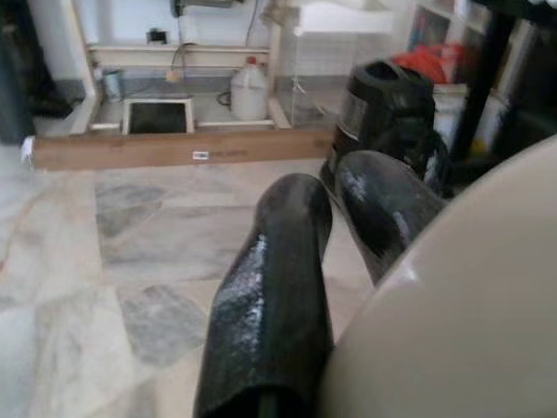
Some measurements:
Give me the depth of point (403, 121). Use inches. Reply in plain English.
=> Looks like 43.0 in.
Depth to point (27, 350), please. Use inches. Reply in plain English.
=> I'd say 34.9 in.
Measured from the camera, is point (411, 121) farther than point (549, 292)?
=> yes
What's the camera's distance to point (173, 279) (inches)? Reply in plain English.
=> Looks like 41.6 in.
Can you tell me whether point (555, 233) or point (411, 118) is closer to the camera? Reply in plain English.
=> point (555, 233)
